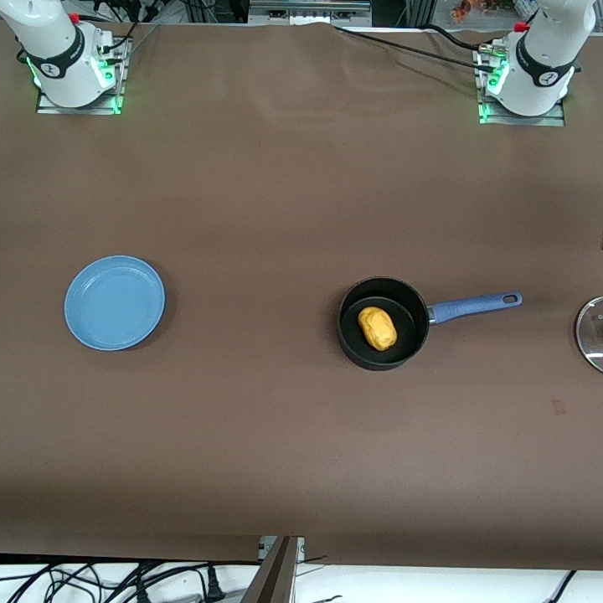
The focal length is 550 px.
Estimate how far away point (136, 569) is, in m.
0.949
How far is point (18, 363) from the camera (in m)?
1.067
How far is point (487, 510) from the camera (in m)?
0.983
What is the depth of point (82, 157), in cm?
121.8
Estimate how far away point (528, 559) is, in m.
0.956
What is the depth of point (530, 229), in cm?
116.1
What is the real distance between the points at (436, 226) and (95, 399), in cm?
77.6
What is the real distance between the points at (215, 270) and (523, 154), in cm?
72.9
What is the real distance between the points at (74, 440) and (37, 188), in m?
0.556
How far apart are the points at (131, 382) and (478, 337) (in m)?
0.687
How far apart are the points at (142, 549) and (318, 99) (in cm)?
100.0
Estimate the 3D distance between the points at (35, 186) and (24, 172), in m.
0.047
